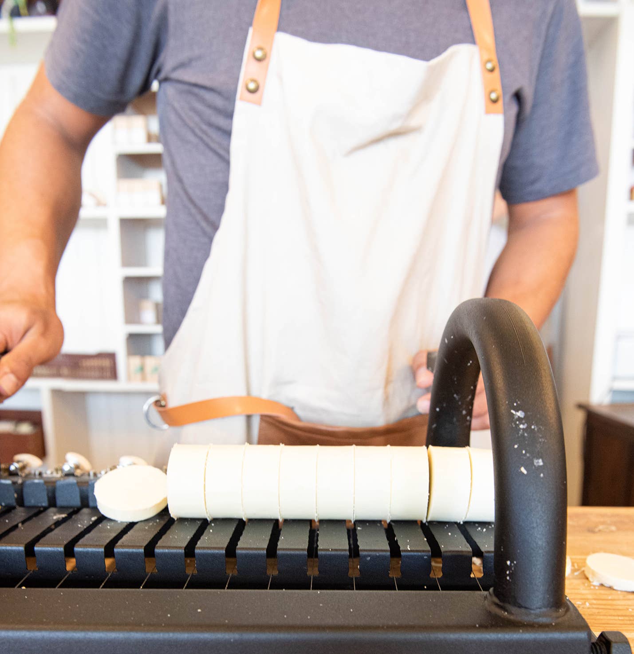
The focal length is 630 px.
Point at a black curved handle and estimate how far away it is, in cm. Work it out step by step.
Pixel: (511, 445)
Opposite edges: (479, 301), (545, 615)
Span in the image = sqrt((545 - 479)^2 + (615 - 301)^2) = 321 px
True span: about 19.5 cm
Distance from the camera = focal length * true span / span in the image = 630 * 19.5 / 321 = 38.3 cm
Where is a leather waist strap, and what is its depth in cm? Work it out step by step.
Pixel: (220, 409)
Opposite edges: (158, 412), (291, 409)
Span in the image = sqrt((291 - 158)^2 + (412 - 409)^2) = 133 px
True span: about 15.5 cm
Distance from the camera = focal length * true span / span in the image = 630 * 15.5 / 133 = 73.4 cm
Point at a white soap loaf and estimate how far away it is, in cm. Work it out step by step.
Pixel: (332, 481)
Opposite edges: (167, 481), (492, 484)
Span in the image = sqrt((492 - 167)^2 + (484 - 481)^2) = 325 px
True span: about 24.1 cm
Distance from the camera = focal length * true span / span in the image = 630 * 24.1 / 325 = 46.7 cm
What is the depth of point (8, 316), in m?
0.627
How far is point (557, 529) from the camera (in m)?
0.376
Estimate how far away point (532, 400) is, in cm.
38.3
